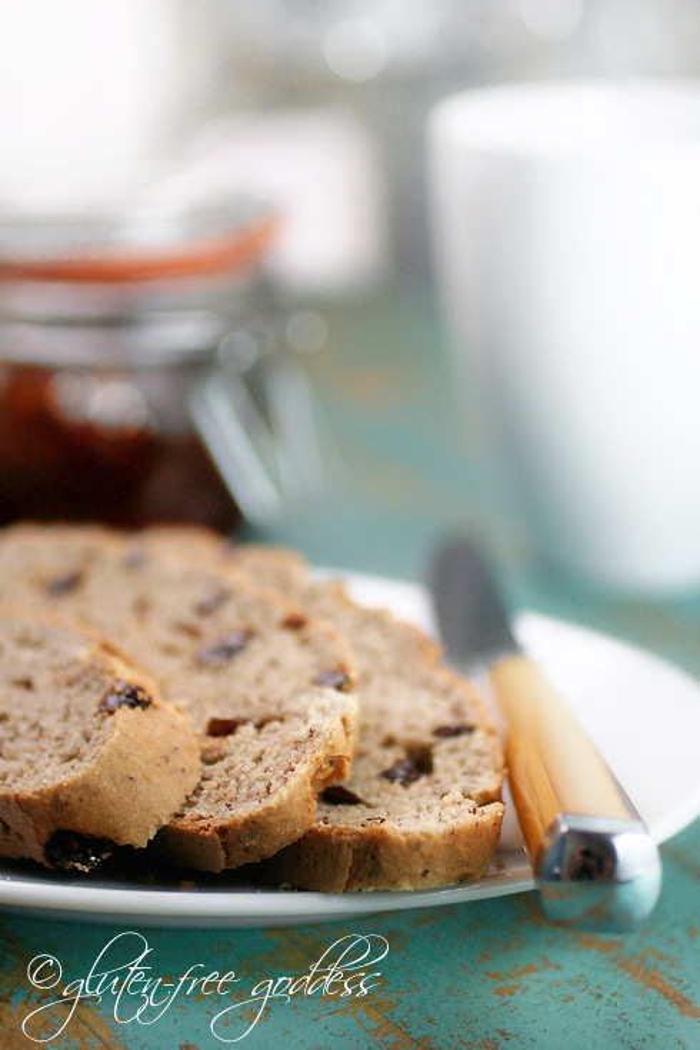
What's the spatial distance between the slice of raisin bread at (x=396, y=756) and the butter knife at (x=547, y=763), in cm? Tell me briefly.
About 5.6cm, straight-line.
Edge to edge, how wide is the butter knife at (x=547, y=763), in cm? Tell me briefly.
The butter knife at (x=547, y=763): about 1.8cm.
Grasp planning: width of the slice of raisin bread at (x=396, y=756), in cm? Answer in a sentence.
That'd be about 8.3cm.
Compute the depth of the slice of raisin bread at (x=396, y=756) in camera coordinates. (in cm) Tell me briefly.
Depth: 40.5cm.
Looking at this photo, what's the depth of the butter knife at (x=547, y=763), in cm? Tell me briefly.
About 35.8cm from the camera.
